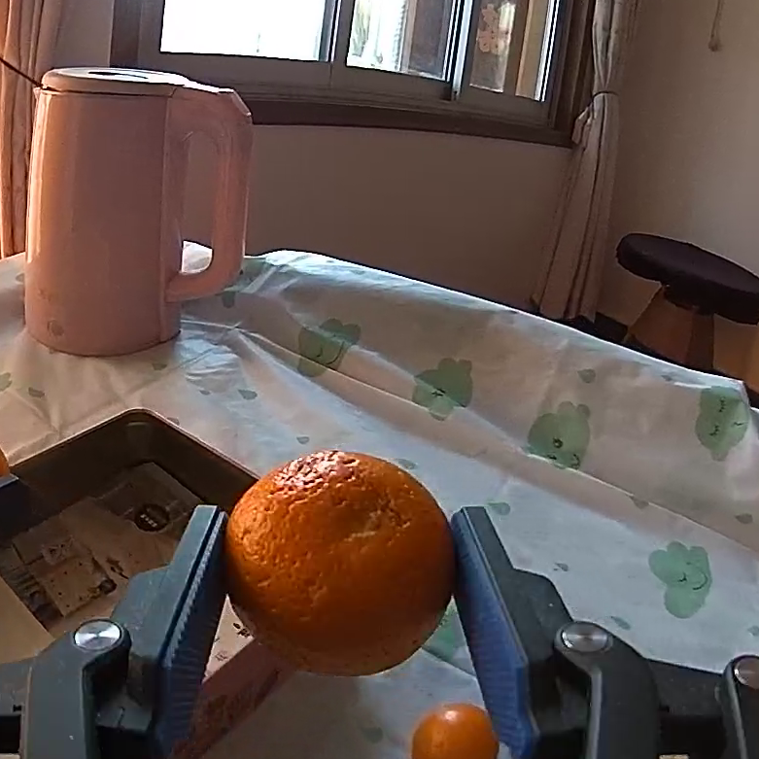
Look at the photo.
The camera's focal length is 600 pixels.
Question: If the pink kettle were used as a stand-in for the size of the dimpled orange @ (336, 541), would that underestimate or overestimate the size of the dimpled orange @ (336, 541)?
Answer: overestimate

Question: If the camera were pointing due south, would the dimpled orange @ (336, 541) be east or west of the pink kettle?
Answer: west

Question: If the pink kettle and the dimpled orange @ (336, 541) swapped places, which way would the pink kettle have to move across the image, left or right?
Answer: right

Question: Which direction should the dimpled orange @ (336, 541) be pushed, away from the camera or toward the camera, so it ends up the same distance from the lens as the pink kettle?
Answer: away from the camera

Question: Would the lens need a longer focus distance for the pink kettle than for the dimpled orange @ (336, 541)?
Answer: yes

